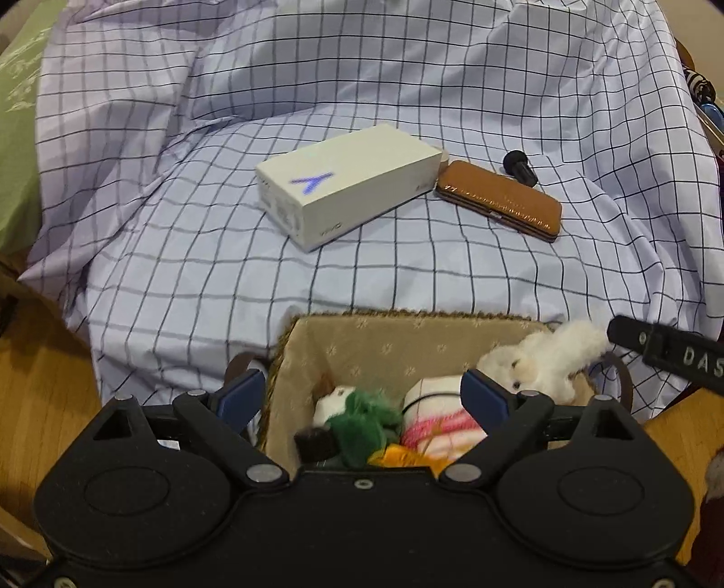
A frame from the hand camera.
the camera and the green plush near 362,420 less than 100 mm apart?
no
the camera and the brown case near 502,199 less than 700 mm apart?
yes
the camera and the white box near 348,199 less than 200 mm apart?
no
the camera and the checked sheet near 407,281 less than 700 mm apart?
yes
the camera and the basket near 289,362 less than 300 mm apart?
yes
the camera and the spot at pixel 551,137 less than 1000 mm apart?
yes
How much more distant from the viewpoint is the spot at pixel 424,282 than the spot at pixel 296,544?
around 245 mm
